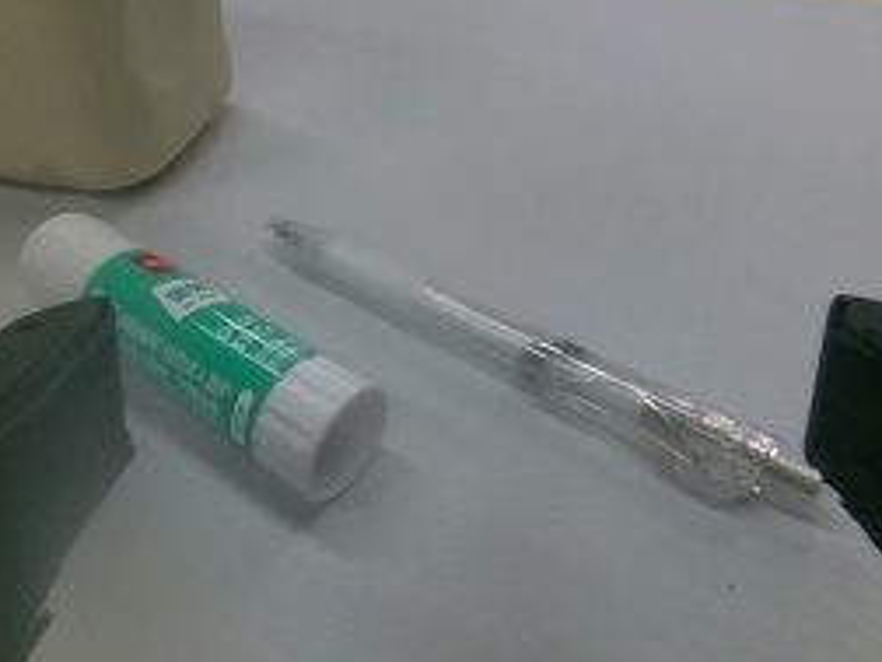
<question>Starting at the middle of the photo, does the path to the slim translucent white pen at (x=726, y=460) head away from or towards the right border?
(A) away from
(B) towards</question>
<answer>B</answer>
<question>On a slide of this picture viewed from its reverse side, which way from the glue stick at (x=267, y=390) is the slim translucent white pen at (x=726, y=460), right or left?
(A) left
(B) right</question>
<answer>A</answer>
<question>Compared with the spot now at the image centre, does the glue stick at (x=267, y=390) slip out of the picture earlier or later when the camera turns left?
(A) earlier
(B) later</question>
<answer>B</answer>
